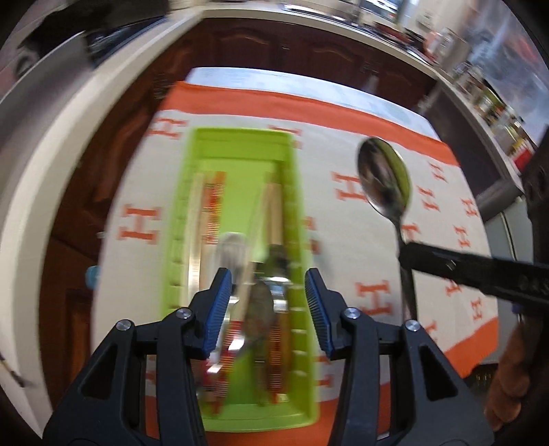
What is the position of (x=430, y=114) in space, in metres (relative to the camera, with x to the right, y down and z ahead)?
(0.794, -0.499, 0.729)

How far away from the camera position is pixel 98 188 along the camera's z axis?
0.24 meters

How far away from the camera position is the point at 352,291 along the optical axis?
0.681ft

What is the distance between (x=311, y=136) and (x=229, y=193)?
0.16 metres

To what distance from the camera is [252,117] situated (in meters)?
0.30

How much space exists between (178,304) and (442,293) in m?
0.34

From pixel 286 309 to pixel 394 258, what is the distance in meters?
0.16

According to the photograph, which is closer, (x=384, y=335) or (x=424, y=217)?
(x=384, y=335)

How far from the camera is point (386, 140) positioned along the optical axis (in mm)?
341

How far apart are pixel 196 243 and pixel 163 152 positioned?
0.14 meters

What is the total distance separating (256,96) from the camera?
1.086ft

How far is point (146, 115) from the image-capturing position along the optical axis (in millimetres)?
360

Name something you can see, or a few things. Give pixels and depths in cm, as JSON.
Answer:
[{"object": "tray", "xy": [294, 191], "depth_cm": 20.4}, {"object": "white spoon", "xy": [233, 247], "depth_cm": 18.3}]

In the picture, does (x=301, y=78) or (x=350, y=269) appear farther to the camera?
(x=301, y=78)

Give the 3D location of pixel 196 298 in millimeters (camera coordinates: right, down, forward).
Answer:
(-35, 39, 90)

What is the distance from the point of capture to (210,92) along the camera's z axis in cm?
31.8

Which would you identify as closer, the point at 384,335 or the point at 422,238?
the point at 384,335

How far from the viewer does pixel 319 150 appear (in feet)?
0.96
